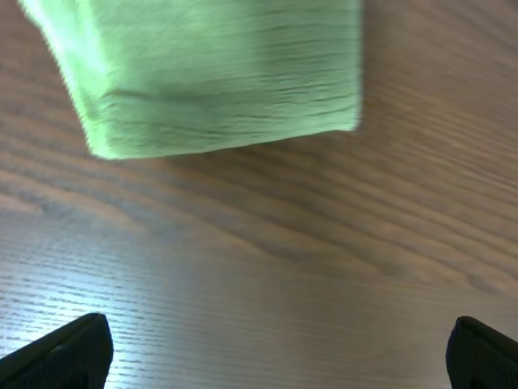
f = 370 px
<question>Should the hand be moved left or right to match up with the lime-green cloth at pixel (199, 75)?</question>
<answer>left</answer>
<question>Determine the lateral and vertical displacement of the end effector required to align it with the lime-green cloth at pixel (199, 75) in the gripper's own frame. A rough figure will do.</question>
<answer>left 0.04m, then up 0.05m</answer>
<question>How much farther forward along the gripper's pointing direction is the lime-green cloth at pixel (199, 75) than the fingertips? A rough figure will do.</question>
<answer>approx. 0.13m</answer>
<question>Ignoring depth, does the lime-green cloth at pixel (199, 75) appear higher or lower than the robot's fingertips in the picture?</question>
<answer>higher</answer>
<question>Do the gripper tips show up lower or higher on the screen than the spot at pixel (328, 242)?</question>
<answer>lower</answer>
